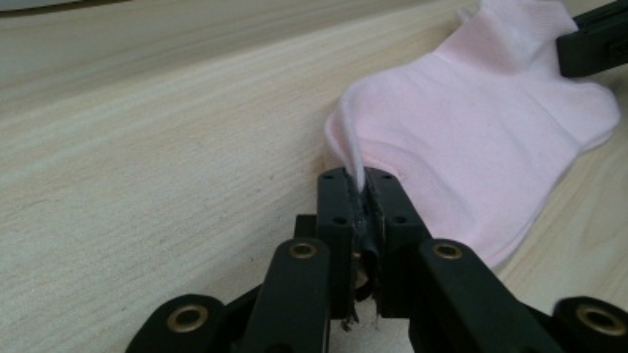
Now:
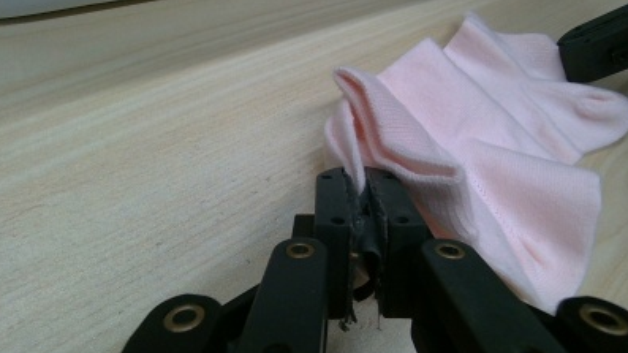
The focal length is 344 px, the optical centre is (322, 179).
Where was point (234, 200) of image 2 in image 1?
[238, 198]
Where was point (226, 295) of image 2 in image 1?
[230, 294]
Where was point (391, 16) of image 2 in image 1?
[394, 17]
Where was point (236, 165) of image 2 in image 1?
[239, 163]
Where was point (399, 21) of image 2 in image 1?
[401, 22]
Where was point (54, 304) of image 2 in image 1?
[57, 300]
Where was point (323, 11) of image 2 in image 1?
[326, 11]
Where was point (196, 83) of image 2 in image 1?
[200, 80]
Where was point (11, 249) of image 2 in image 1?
[14, 244]
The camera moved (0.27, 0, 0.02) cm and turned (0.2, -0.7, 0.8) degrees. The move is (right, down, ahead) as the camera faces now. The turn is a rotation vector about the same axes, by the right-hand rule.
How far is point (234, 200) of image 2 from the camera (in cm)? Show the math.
Match in image 1: (238, 198)
Lens distortion: small
Without the rotation = (238, 198) rotated by (-0.2, 0.7, -0.8) degrees = (243, 200)
Shift in x = 243 - 234 = 9 px, too small to triangulate
Depth: about 11.0 cm
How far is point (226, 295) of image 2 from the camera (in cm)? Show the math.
Match in image 1: (230, 294)
Lens distortion: small
Without the rotation = (230, 294) rotated by (-0.2, 0.7, -0.8) degrees = (236, 296)
Shift in x = 236 - 226 = 10 px
Pixels from centre = 236 - 322 = -86 px
Depth = (focal length * move right - pixels from centre * move ahead) / shift = (344 * 0.27 - (-86) * 0.02) / 10 = (92.88 - (-1.72)) / 10 = 94.6 / 10 = 9.5 cm
